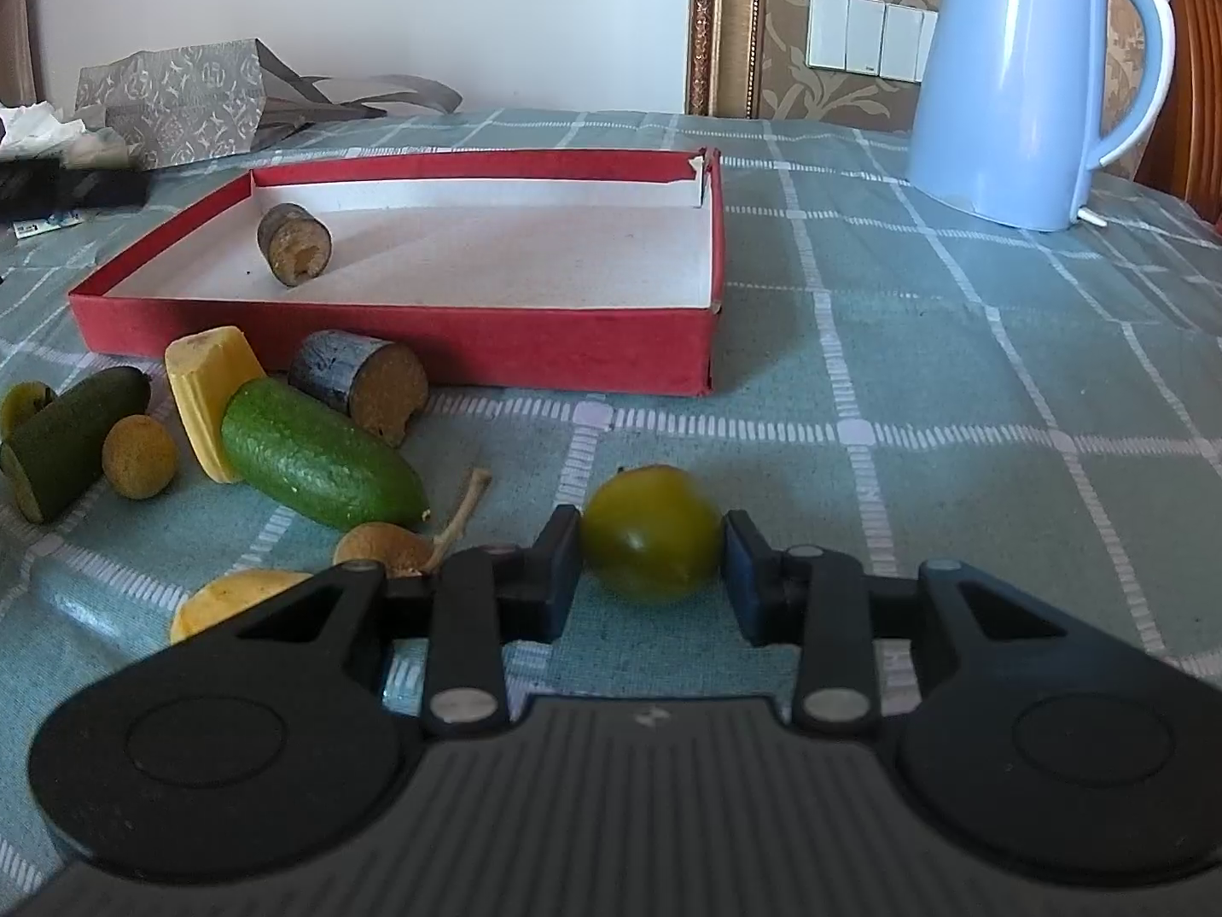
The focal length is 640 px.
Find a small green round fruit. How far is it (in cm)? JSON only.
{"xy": [648, 530], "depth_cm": 12.6}
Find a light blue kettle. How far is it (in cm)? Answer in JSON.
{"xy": [1008, 145], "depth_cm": 38.7}
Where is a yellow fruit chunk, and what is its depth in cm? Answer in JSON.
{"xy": [206, 365], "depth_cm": 15.8}
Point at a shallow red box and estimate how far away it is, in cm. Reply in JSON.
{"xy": [576, 268], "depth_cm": 30.1}
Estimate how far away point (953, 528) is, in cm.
17.5
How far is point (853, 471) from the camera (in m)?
0.196
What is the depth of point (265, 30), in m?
0.713
